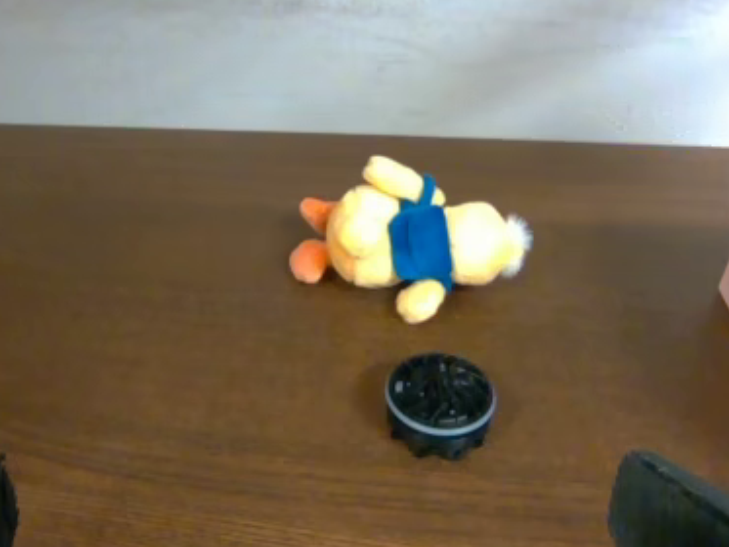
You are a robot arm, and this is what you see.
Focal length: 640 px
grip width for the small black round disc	50 mm
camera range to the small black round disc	306 mm
